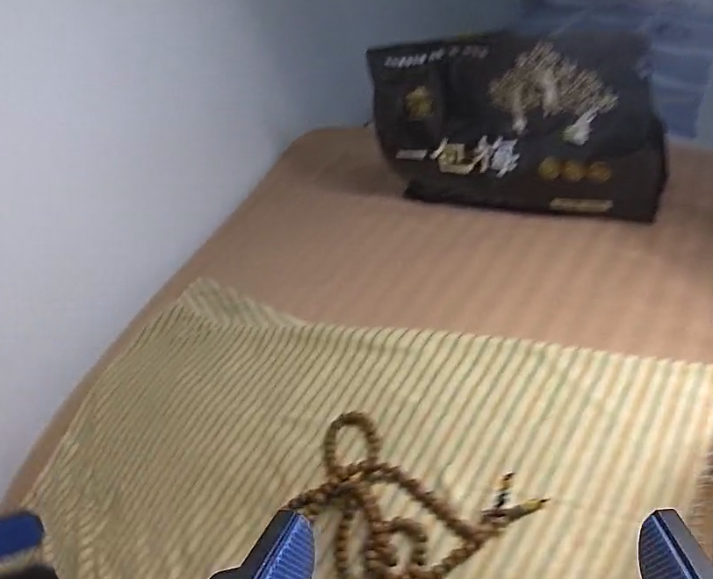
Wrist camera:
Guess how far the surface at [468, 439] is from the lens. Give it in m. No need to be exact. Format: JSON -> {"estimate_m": 0.29}
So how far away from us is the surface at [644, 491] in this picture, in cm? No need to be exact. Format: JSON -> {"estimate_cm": 22}
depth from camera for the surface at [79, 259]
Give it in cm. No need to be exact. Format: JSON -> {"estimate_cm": 50}
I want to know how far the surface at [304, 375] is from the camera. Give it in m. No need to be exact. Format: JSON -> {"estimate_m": 0.37}
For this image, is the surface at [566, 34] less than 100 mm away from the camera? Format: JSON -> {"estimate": false}
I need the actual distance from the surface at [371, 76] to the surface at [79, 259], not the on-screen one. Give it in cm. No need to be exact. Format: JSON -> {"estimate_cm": 33}
